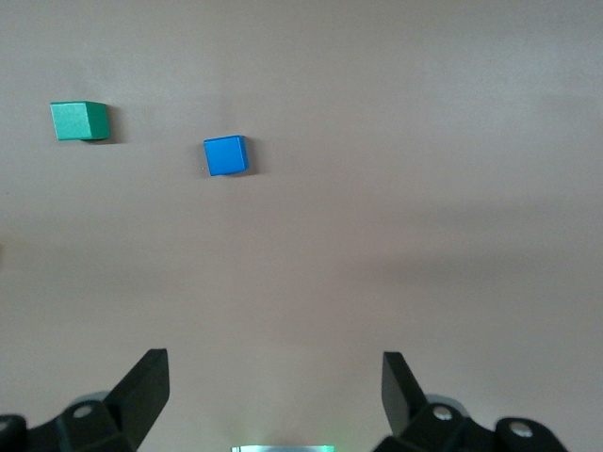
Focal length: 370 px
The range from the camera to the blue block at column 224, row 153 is 0.499 m.
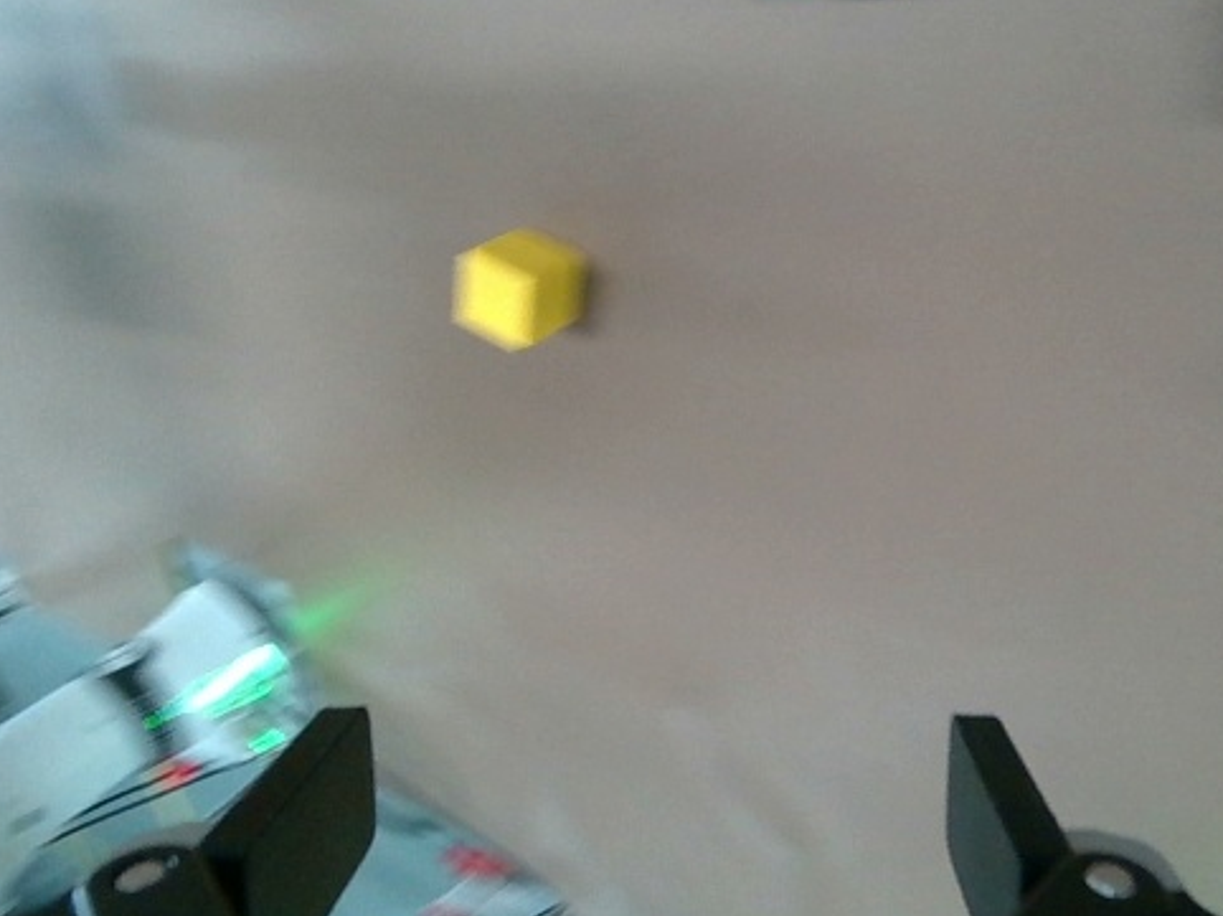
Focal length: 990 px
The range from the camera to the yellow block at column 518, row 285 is 0.565 m.
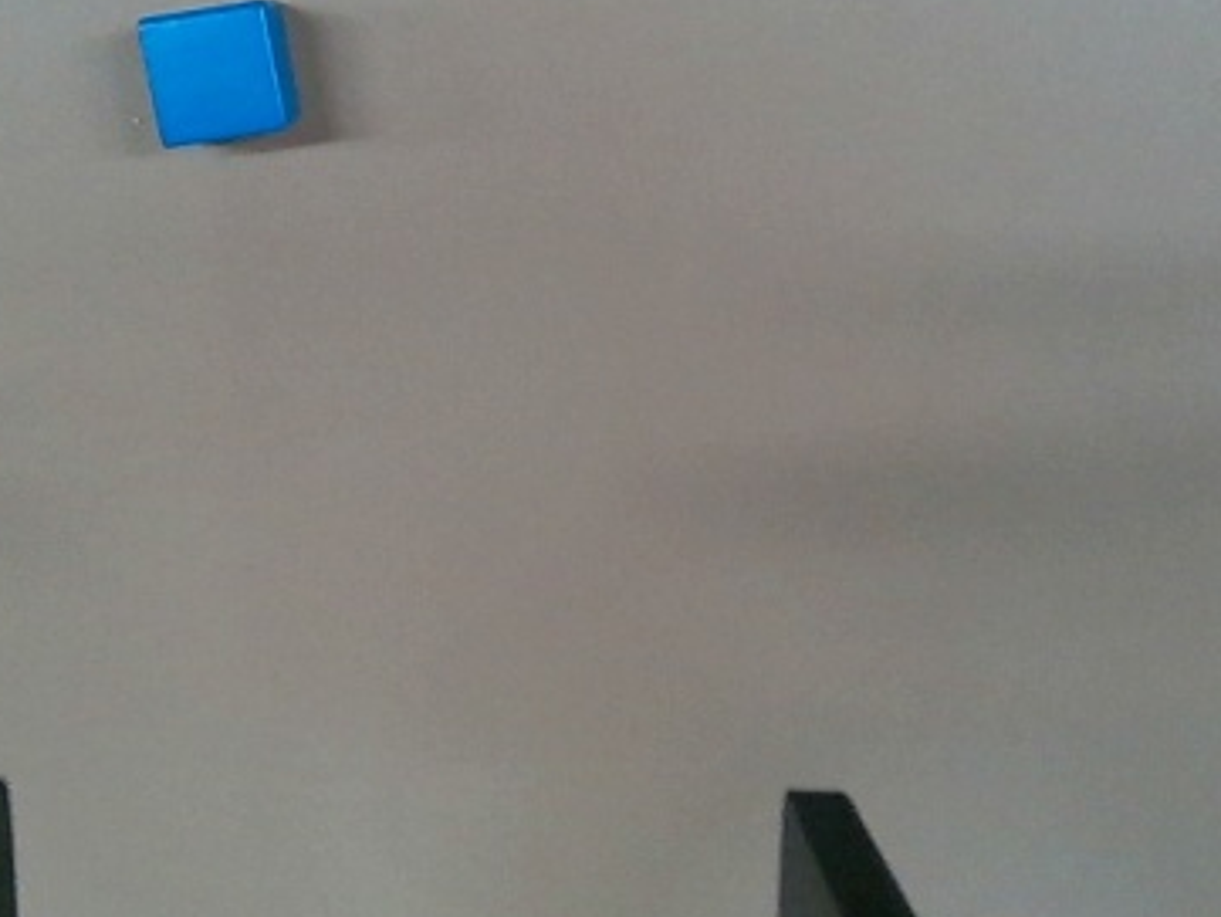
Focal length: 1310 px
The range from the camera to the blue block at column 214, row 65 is 0.497 m.
